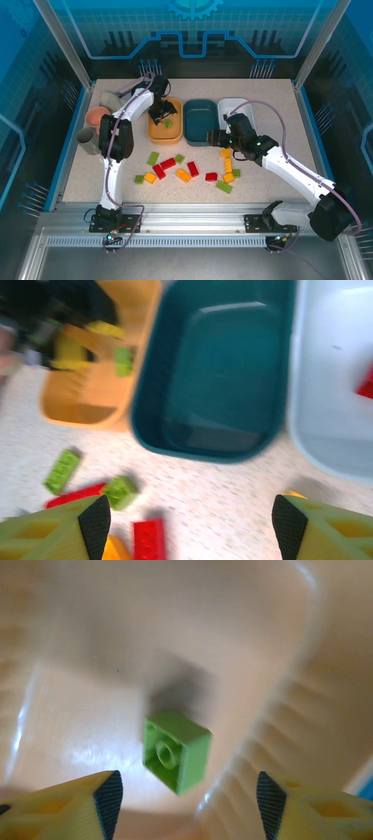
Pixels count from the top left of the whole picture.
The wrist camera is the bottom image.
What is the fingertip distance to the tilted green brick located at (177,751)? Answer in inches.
0.9 inches.

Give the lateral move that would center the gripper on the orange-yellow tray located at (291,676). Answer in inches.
2.3 inches right.

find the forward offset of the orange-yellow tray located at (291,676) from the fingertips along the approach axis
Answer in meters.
0.058 meters.

